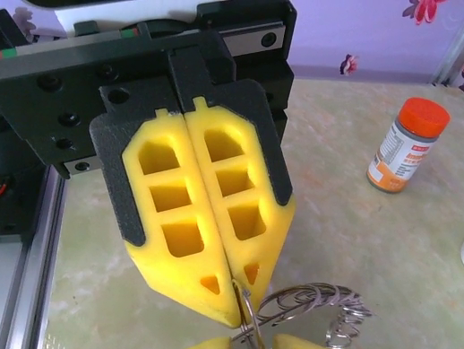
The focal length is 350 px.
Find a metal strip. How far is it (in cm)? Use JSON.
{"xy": [447, 69], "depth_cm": 74.5}
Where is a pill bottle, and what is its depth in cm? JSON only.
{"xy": [421, 120], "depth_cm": 37.2}
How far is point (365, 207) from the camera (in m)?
0.42
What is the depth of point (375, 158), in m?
0.44
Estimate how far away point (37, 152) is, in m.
0.12
